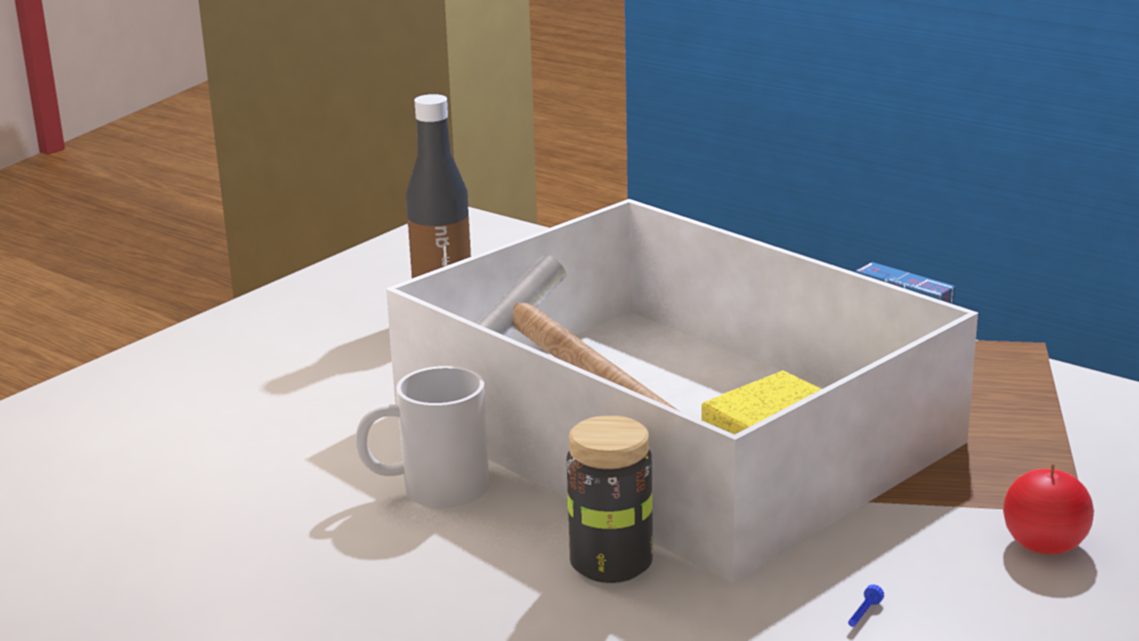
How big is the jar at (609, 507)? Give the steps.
True span: about 12.2 cm
Opposite edges: (608, 416), (610, 582)
Apparent span = sqrt((610 - 608)^2 + (582 - 416)^2) = 166 px
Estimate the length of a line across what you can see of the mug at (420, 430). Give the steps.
True span: about 10.9 cm
Opposite edges: (417, 371), (424, 505)
Apparent span = sqrt((424 - 417)^2 + (505 - 371)^2) = 134 px
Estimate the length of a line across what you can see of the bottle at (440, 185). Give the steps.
True span: about 5.3 cm
Opposite edges: (407, 187), (463, 184)
Apparent span = sqrt((463 - 407)^2 + (187 - 184)^2) = 56 px
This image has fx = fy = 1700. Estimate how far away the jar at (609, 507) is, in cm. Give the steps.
Depth = focal length * true span / apparent span = 1700 * 12.2 / 166 = 124.9 cm
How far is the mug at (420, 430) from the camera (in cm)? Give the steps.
Depth = focal length * true span / apparent span = 1700 * 10.9 / 134 = 138.3 cm
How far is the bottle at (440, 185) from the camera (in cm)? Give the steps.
Depth = focal length * true span / apparent span = 1700 * 5.3 / 56 = 160.9 cm
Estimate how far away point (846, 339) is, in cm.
149.9
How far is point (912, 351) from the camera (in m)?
1.338
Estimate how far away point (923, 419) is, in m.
1.379
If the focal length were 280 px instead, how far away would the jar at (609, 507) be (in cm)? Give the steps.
Depth = focal length * true span / apparent span = 280 * 12.2 / 166 = 20.6 cm
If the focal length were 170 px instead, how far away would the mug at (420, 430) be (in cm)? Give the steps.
Depth = focal length * true span / apparent span = 170 * 10.9 / 134 = 13.8 cm
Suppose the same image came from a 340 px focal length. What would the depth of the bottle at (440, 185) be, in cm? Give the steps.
Depth = focal length * true span / apparent span = 340 * 5.3 / 56 = 32.2 cm
